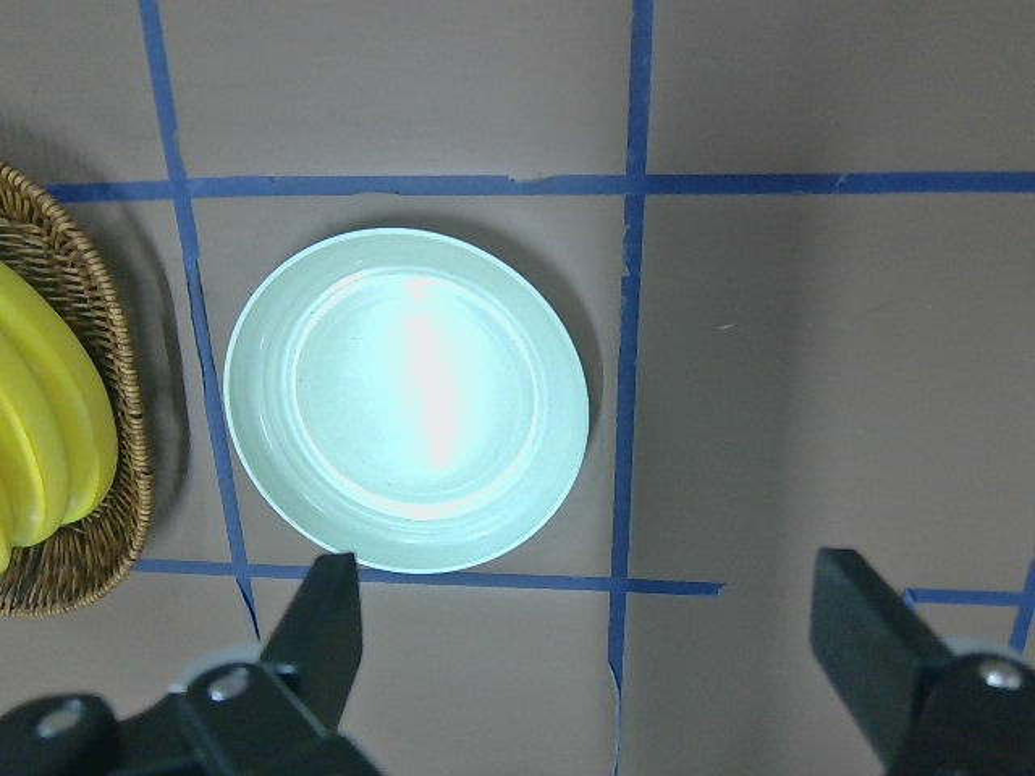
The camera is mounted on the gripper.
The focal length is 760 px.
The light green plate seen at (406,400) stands 24mm high.
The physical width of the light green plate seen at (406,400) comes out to 196mm.
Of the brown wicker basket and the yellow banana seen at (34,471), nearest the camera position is the yellow banana.
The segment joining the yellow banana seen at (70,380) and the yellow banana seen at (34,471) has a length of 51mm.
